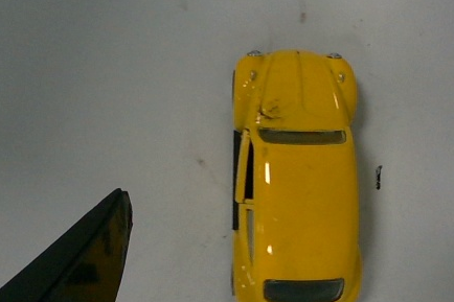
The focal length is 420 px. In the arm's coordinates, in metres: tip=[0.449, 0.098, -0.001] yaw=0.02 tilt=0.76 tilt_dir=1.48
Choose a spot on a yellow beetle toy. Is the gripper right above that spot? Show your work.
Yellow beetle toy: pixel (298, 199)
Spot straight below the gripper: (260, 193)
Error right in the picture ≈ 0.013 m
Error up in the picture ≈ -0.001 m
Picture right, in the arm's axes = (cos(yaw), sin(yaw)) = (cos(0.02), sin(0.02)) = (1.000, 0.020)
Picture up, in the arm's axes = (-sin(yaw), cos(yaw)) = (-0.020, 1.000)
Move = error right × picture right + error up × picture up = 0.013 × (1.000, 0.020) + (-0.001) × (-0.020, 1.000) = (0.013, -0.001) m
Target = tip + move = (0.449, 0.098) + (0.013, -0.001) = (0.462, 0.097) m
Distance to move = √(0.013² + (-0.001)²) = 0.013 m
Lined up (within 0.02 m)? 0.013 < 0.02, so yes
